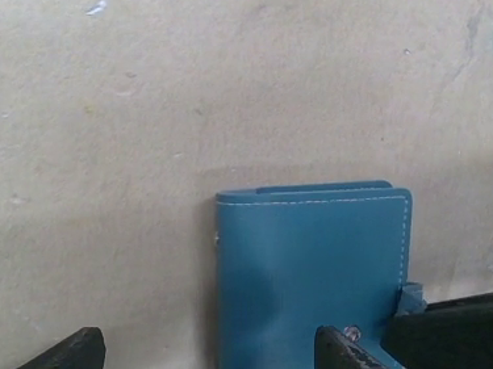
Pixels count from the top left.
Relative to the gripper, the small blue bifold wallet @ [312, 255] is on the right.
From the lens, the small blue bifold wallet @ [312, 255] is about 7 inches away.
